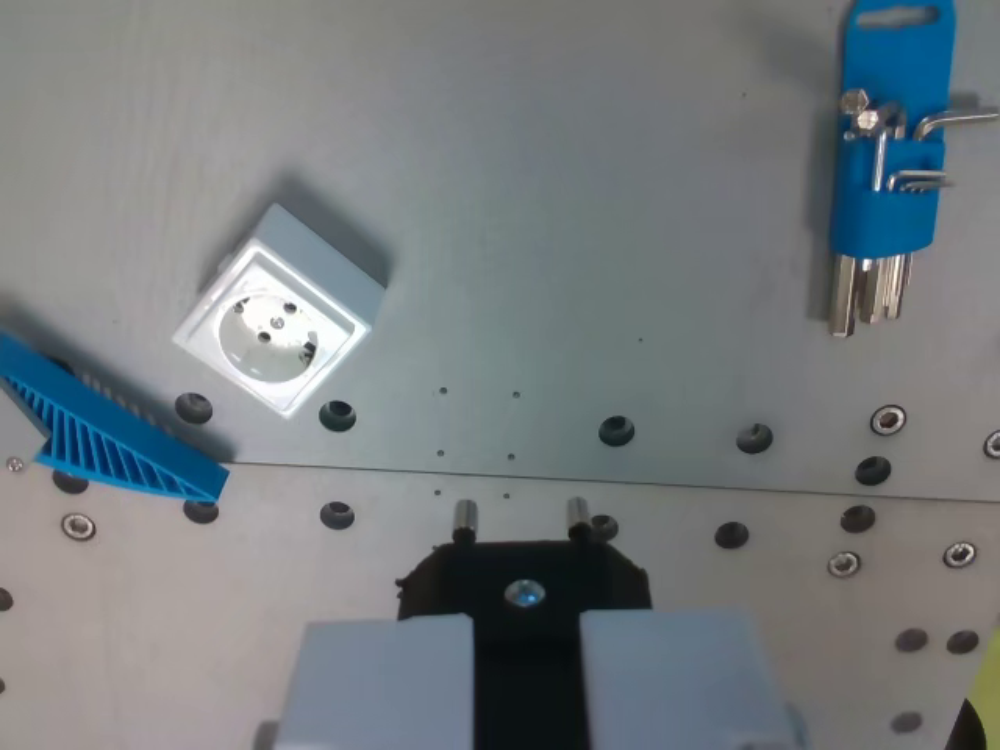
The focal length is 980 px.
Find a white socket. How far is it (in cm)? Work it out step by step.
Position in the image: (286, 308)
Edge pixels: (231, 380), (333, 250)
Size in pixels = sqrt((333 - 231)^2 + (380 - 250)^2) = 165 px
True size ≈ 7.0 cm
Depth = focal length * true size / size in pixels = 980 * 7.0 / 165 = 41.6 cm
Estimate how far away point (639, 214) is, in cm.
42.6
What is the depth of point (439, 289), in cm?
44.0
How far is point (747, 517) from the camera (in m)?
0.501
